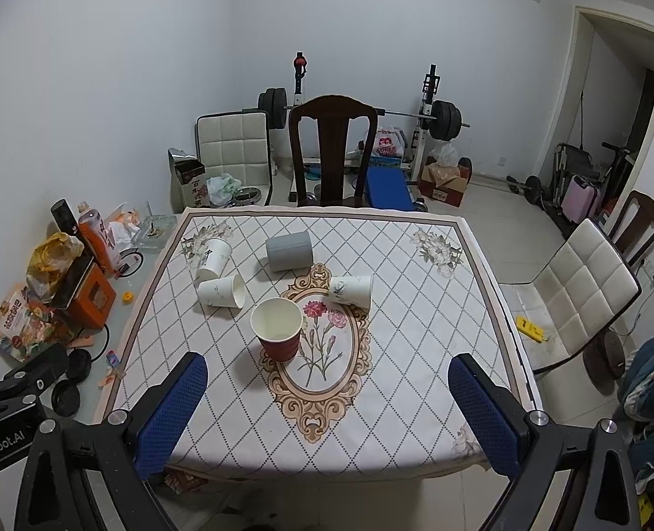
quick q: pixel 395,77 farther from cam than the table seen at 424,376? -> yes
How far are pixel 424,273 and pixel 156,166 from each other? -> ~43.3 inches
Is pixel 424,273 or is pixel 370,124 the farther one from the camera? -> pixel 370,124
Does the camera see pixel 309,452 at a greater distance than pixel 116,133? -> no
